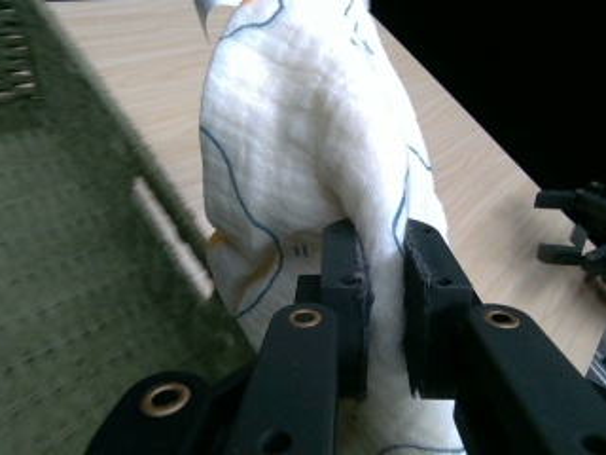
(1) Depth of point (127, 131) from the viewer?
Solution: 20.9 centimeters
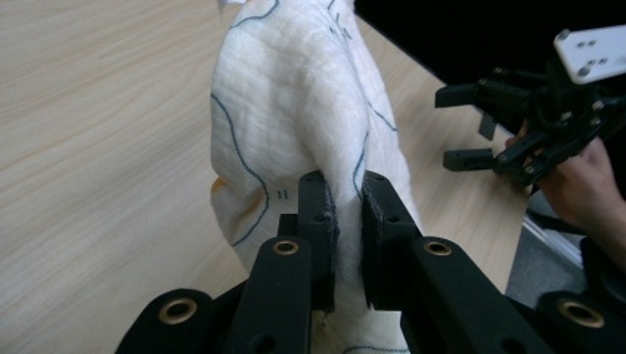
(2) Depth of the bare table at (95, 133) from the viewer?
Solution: 24.5 centimeters
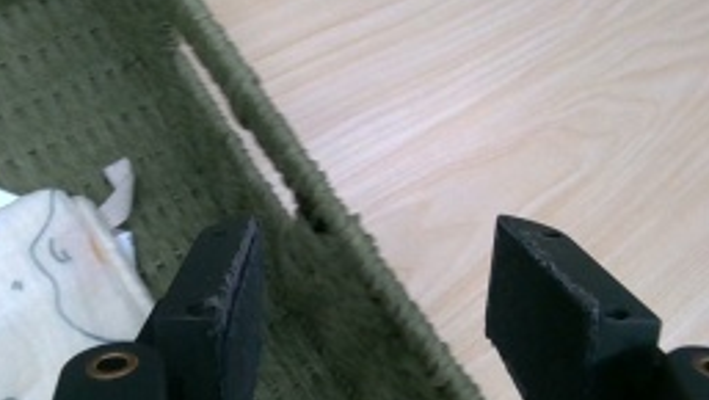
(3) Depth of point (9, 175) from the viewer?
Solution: 25.5 centimeters
